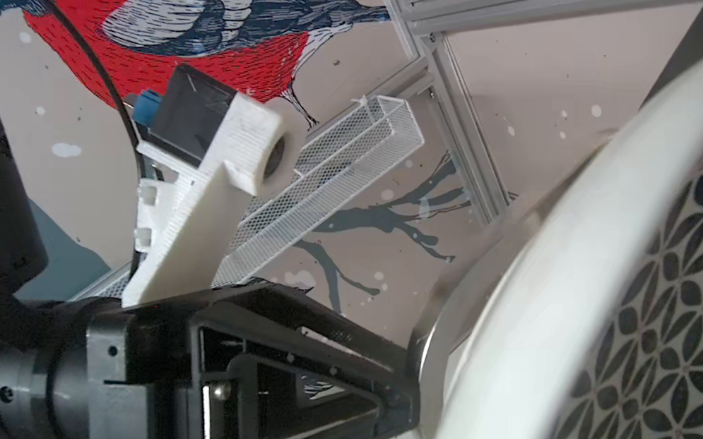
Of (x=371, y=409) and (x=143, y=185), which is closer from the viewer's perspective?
(x=371, y=409)

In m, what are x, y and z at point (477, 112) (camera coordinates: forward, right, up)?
(0.659, 0.180, 0.137)

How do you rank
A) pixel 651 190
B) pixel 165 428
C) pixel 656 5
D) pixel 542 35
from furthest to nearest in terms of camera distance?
pixel 542 35
pixel 656 5
pixel 165 428
pixel 651 190

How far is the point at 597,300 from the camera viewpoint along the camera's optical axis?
5.6cm

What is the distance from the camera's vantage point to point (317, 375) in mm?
162

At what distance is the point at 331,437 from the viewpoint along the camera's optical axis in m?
0.167

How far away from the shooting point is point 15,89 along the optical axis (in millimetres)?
516

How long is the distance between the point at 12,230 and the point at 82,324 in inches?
1.65

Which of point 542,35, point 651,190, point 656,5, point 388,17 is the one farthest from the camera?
point 388,17

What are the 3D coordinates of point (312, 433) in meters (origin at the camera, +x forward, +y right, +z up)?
(0.182, -0.014, -0.078)

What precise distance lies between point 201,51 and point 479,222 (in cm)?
44.5

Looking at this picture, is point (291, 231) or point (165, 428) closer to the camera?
point (165, 428)

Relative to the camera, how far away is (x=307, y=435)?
0.177 metres

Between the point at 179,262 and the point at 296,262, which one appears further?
the point at 296,262

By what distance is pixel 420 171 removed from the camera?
27.29 inches

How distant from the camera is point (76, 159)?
54.4 cm

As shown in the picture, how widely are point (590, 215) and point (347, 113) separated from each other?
1.801 ft

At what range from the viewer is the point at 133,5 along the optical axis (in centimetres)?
53.5

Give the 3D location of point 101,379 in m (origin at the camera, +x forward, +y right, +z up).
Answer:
(0.155, -0.076, -0.047)

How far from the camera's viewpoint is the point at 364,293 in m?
0.703

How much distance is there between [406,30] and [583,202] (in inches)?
23.92

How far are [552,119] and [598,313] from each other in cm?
53.9

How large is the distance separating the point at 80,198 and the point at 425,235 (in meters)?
0.434
